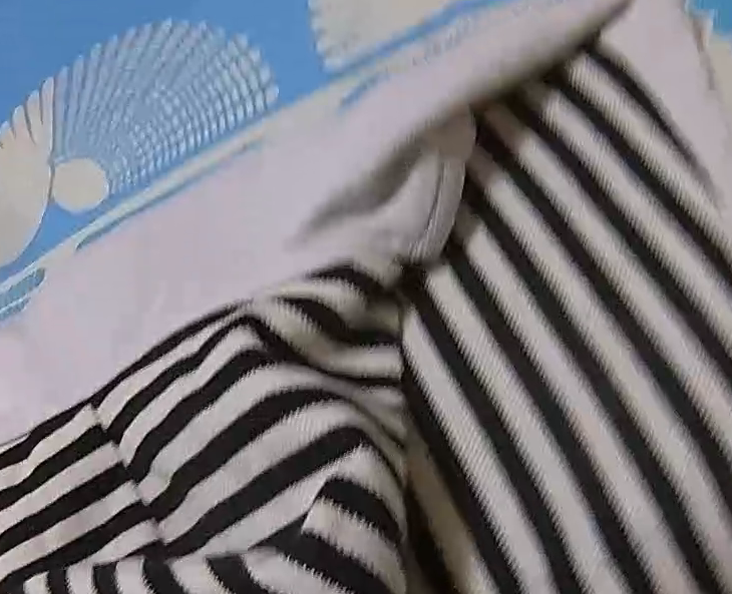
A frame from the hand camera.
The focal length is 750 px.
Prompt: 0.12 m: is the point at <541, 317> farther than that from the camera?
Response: Yes

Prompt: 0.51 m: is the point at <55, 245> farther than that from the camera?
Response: No

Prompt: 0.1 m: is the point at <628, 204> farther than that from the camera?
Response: Yes

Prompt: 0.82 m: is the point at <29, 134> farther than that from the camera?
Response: No

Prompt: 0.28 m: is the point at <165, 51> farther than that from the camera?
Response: Yes

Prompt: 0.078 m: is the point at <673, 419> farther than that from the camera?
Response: Yes

